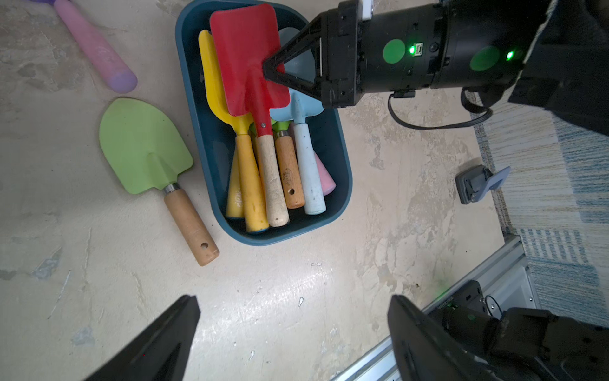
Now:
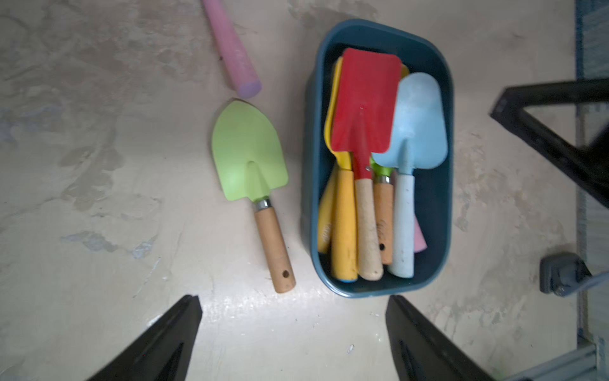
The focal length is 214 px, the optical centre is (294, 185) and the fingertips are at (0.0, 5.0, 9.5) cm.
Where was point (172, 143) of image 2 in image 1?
[55, 154]
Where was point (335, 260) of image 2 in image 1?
[246, 217]
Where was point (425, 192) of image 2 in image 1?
[327, 138]
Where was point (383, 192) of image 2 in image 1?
[283, 144]
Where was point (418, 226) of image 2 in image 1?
[323, 167]
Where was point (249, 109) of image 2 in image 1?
[136, 104]
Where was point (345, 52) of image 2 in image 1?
[212, 17]
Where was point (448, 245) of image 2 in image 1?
[350, 176]
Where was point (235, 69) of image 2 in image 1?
[100, 65]
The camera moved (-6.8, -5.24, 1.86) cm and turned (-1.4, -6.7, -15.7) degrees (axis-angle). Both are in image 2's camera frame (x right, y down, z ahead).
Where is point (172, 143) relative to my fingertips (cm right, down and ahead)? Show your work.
Match in image 1: (55, 154)
Lens distortion: small
With the camera's turn undone = (55, 154) rotated by (1.4, 6.7, 15.7) degrees = (119, 98)
Parallax in x = 119 - 172 = -53 px
Pixels from centre = 119 - 294 = -175 px
Depth = (focal length * move right - pixels from centre * move ahead) / parallax = (214 * (-6.8) - (-175) * 1.86) / (-53) = (-1455.2 - (-325.5)) / (-53) = -1129.7 / (-53) = 21.3 cm
Right of the camera ≈ -12.2 cm
Down from the camera ≈ -3.9 cm
From the fingertips = (right, down, depth) - fingertips = (-12.2, -3.9, 21.3) - (0.0, 5.0, 9.5) = (-12.2, -8.9, 11.8) cm
Between the fingers? no
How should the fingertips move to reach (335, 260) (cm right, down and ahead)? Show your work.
Match in image 1: (246, 217)
Lens distortion: small
With the camera's turn undone = (246, 217) rotated by (1.4, 6.7, 15.7) degrees = (266, 201)
Parallax in x = 266 - 335 = -69 px
Pixels from centre = 266 - 294 = -28 px
Depth = (focal length * move right - pixels from centre * move ahead) / parallax = (214 * (-6.8) - (-28) * 1.86) / (-69) = (-1455.2 - (-52.08)) / (-69) = -1403.12 / (-69) = 20.3 cm
Right of the camera ≈ 3.9 cm
Down from the camera ≈ 6.7 cm
From the fingertips = (right, down, depth) - fingertips = (3.9, 6.7, 20.3) - (0.0, 5.0, 9.5) = (3.9, 1.7, 10.8) cm
Between the fingers? no
